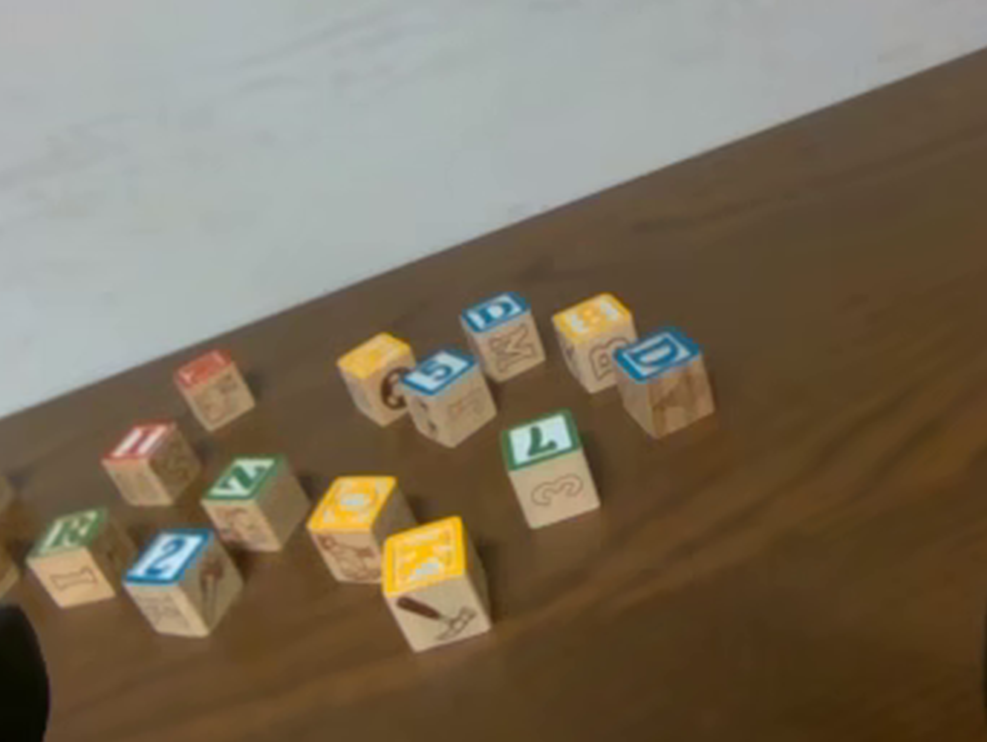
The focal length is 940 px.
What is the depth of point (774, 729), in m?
0.268
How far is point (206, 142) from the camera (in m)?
0.572
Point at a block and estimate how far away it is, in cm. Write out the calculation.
Position in the image: (434, 590)
Edge pixels: (415, 530), (452, 642)
Size in pixels = sqrt((452 - 415)^2 + (642 - 530)^2) = 118 px
Real size ≈ 4.1 cm
Depth = focal length * real size / size in pixels = 940 * 4.1 / 118 = 32.7 cm
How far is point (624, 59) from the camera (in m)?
0.601
